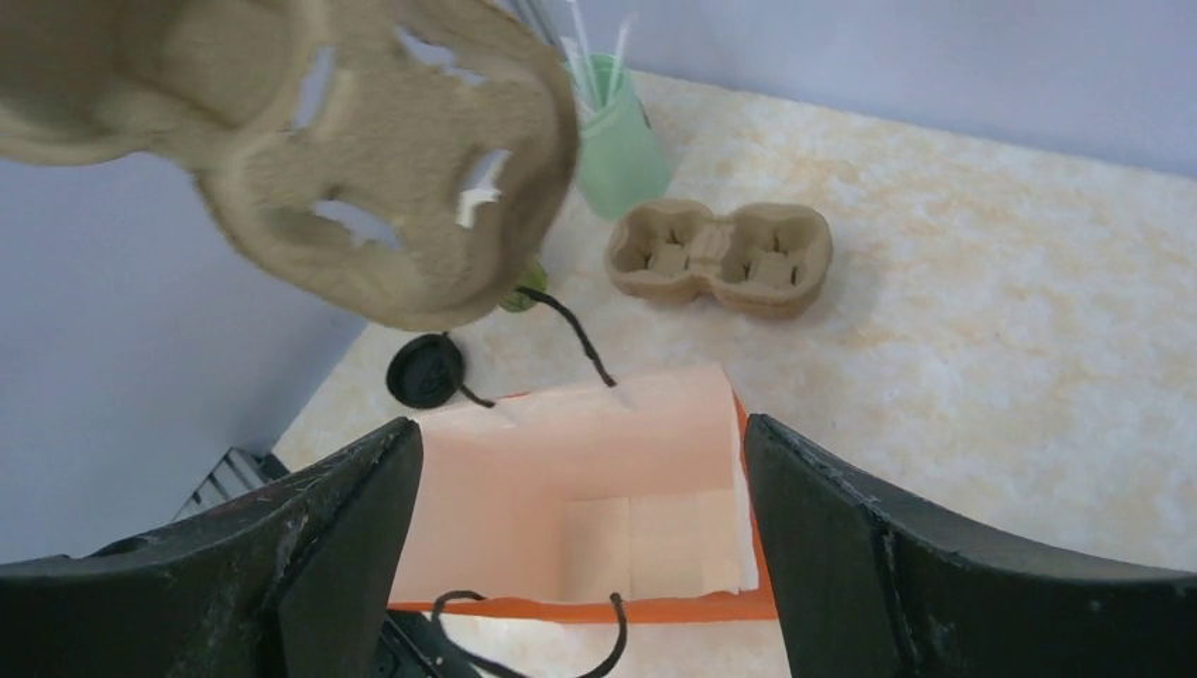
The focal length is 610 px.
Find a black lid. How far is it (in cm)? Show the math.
Pixel: (425, 373)
Opposite edges: (399, 400), (455, 344)
Size in pixels = sqrt((455 - 399)^2 + (400 - 344)^2) = 79 px
Actual size ≈ 9.1 cm
Depth = focal length * actual size / size in pixels = 610 * 9.1 / 79 = 70.3 cm
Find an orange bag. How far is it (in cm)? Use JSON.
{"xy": [583, 504], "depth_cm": 59.3}
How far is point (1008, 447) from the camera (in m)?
0.484
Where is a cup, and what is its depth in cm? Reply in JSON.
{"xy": [621, 177], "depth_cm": 68.2}
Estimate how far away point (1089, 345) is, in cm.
49.5
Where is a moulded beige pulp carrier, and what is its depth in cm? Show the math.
Pixel: (750, 254)
Opposite edges: (606, 254), (829, 263)
Size in pixels = sqrt((829 - 606)^2 + (263 - 254)^2) = 223 px
Actual size ≈ 21.7 cm
Depth = focal length * actual size / size in pixels = 610 * 21.7 / 223 = 59.4 cm
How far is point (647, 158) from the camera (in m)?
0.688
